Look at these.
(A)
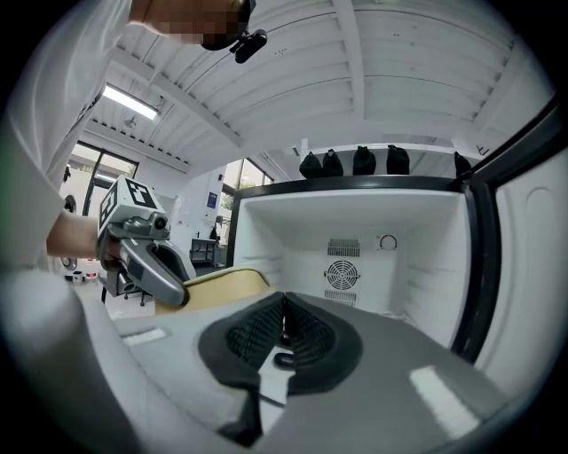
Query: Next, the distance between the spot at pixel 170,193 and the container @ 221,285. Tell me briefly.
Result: 3.59 m or so.
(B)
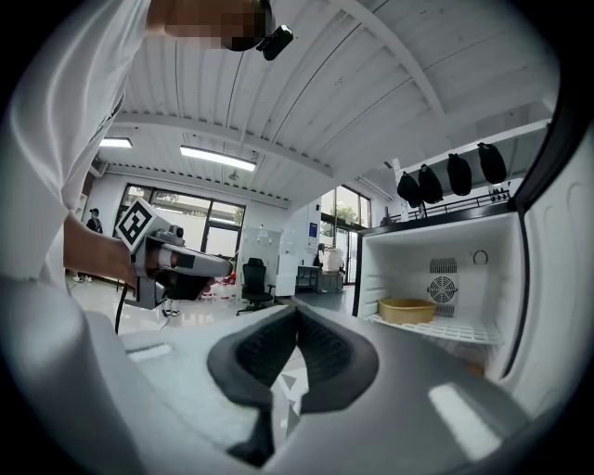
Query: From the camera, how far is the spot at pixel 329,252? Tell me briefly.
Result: It's 4.38 m away.
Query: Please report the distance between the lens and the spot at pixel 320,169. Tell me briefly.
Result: The camera is 2.37 m from the spot at pixel 320,169.
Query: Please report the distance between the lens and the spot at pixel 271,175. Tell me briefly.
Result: The camera is 2.85 m from the spot at pixel 271,175.
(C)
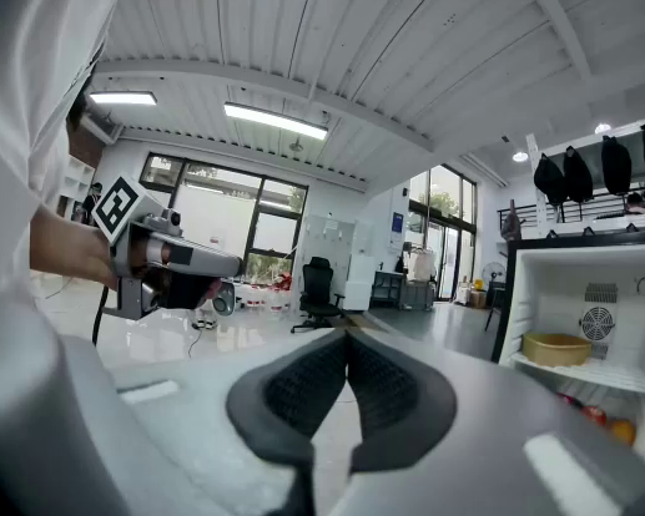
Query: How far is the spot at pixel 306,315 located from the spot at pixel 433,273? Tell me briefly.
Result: It comes to 3.08 m.
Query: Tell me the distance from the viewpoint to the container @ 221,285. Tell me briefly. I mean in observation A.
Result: About 0.12 m.
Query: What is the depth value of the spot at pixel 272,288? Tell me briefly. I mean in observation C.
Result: 3.31 m from the camera.
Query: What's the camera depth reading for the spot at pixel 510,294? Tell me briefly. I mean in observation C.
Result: Its depth is about 0.29 m.
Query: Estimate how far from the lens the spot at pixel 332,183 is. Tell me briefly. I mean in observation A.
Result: Somewhere near 0.19 m.
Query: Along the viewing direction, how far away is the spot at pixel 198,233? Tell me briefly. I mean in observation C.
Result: The spot at pixel 198,233 sits about 3.26 m away.
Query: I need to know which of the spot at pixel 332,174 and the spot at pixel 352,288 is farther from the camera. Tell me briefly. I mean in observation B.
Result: The spot at pixel 352,288, I'd say.
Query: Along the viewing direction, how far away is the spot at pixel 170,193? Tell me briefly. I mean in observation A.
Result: I'd say 2.50 m.
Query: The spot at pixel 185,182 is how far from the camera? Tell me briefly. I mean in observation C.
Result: 3.14 m from the camera.
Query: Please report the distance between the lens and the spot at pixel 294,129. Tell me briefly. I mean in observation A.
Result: I'd estimate 1.77 m.
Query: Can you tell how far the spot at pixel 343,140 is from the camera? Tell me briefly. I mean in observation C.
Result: It's about 2.43 m away.
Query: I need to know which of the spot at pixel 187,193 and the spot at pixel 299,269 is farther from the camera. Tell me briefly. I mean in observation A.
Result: The spot at pixel 187,193 is more distant.
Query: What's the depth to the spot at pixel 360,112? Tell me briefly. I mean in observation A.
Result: It's roughly 1.24 m from the lens.
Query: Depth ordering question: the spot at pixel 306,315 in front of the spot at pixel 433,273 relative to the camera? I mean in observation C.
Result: yes
